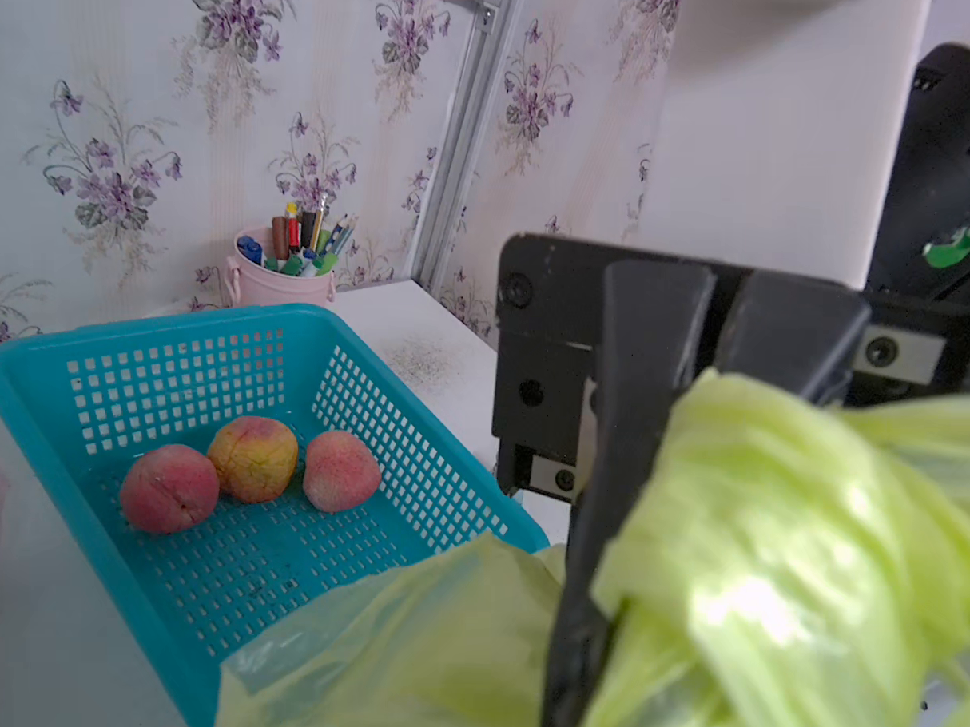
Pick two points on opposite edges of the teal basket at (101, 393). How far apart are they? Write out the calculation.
Real size ~ 26.5 cm
Edge pixels: (87, 557), (392, 373)
Size in pixels = sqrt((392 - 87)**2 + (557 - 373)**2) = 356 px
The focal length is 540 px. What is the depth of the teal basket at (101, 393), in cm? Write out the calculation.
Distance from the camera = focal length * real size / size in pixels = 540 * 26.5 / 356 = 40.2 cm
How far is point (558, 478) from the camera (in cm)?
13.7
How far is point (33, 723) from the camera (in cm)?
32.0
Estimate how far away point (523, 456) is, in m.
0.138
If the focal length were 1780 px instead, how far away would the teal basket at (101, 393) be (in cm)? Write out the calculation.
Distance from the camera = focal length * real size / size in pixels = 1780 * 26.5 / 356 = 132.5 cm
